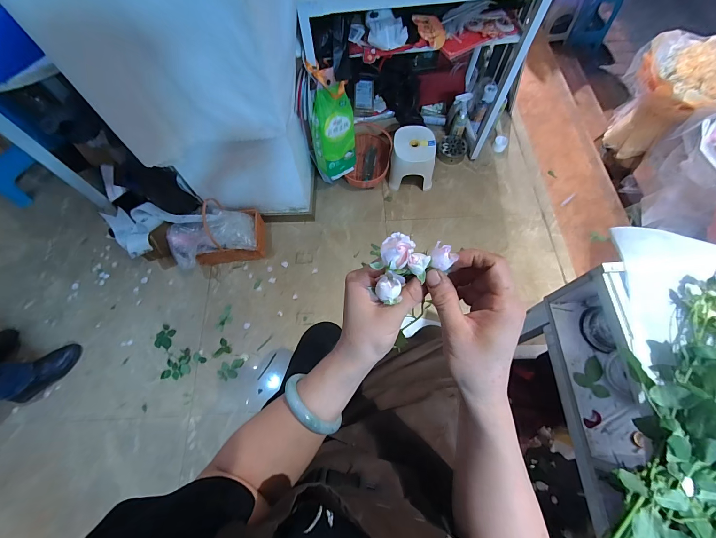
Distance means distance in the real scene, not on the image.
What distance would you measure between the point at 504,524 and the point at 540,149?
1909mm

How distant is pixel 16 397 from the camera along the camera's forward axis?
1084mm

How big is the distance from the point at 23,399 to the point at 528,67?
2969 millimetres

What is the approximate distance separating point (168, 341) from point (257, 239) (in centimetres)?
53.1

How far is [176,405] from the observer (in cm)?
113.6

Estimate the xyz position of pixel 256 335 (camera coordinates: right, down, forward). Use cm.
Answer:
(-40.2, 26.4, 122.9)

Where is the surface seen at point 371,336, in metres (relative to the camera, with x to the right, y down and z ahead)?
(0.012, 0.060, 0.272)

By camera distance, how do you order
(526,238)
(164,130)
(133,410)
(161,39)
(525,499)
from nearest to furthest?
(525,499)
(161,39)
(164,130)
(133,410)
(526,238)

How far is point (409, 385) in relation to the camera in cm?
51.2

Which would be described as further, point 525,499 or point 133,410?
point 133,410

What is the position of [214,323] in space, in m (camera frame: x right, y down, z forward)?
(-0.579, 0.221, 1.251)

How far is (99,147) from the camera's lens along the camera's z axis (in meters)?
1.349

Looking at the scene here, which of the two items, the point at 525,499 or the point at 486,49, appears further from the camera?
the point at 486,49

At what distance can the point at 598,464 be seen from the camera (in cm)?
53.3

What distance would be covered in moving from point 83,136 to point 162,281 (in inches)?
26.30

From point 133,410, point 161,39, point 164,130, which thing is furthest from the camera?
point 133,410

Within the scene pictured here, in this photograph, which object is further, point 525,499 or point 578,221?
point 578,221

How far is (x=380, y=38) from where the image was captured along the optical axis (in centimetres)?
100.3

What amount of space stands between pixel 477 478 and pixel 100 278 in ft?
5.293

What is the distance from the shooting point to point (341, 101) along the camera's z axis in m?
1.139

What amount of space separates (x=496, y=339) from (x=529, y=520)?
17.1cm

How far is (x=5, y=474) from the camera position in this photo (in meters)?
1.027

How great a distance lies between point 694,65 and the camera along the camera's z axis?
129.1 cm
